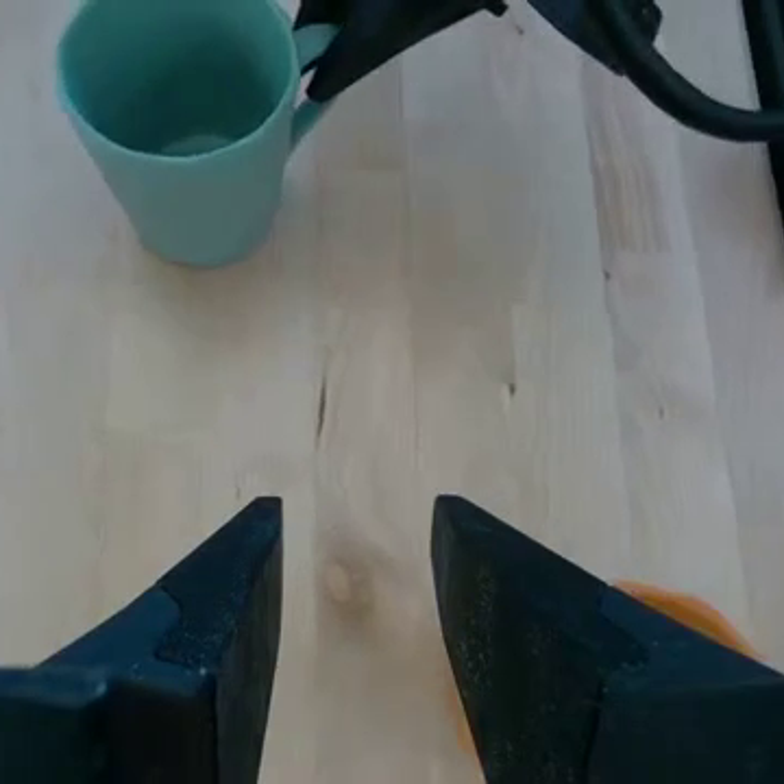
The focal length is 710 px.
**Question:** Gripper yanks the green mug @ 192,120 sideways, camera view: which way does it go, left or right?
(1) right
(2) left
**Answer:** 1

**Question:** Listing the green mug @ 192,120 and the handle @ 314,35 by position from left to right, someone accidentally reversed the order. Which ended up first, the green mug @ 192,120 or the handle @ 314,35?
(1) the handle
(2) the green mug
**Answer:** 1

